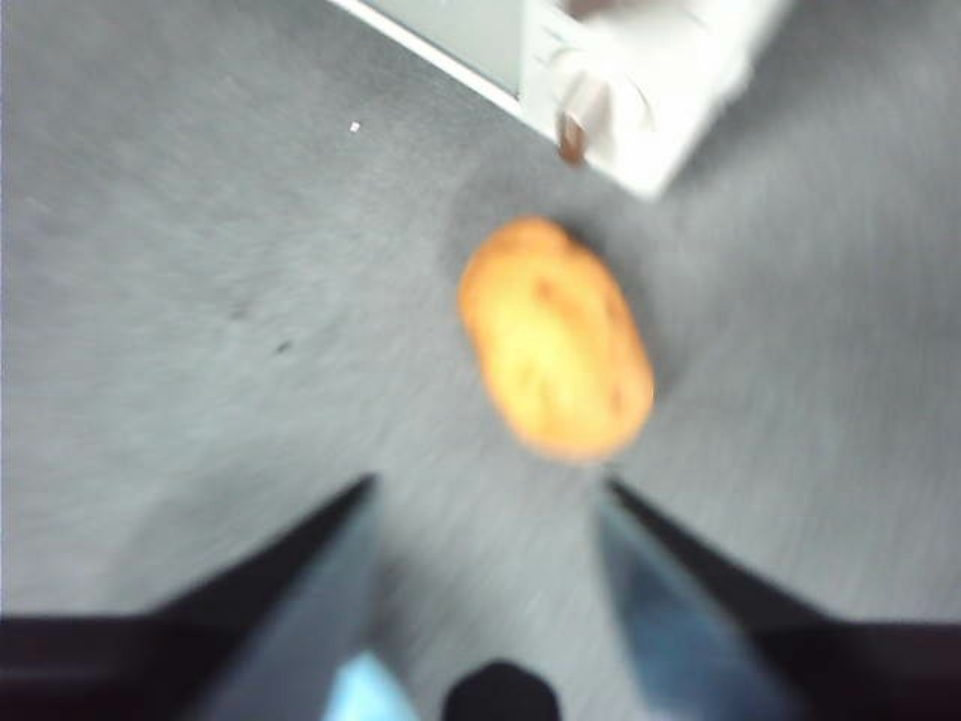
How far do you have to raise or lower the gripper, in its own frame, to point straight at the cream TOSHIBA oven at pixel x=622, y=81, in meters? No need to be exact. 0.08 meters up
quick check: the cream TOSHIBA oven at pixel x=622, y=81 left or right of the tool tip right
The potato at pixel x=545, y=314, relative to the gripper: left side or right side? right
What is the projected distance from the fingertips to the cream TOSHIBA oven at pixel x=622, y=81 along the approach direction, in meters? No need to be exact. 0.11 meters
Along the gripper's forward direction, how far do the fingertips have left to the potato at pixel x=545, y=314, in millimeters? 120 millimeters
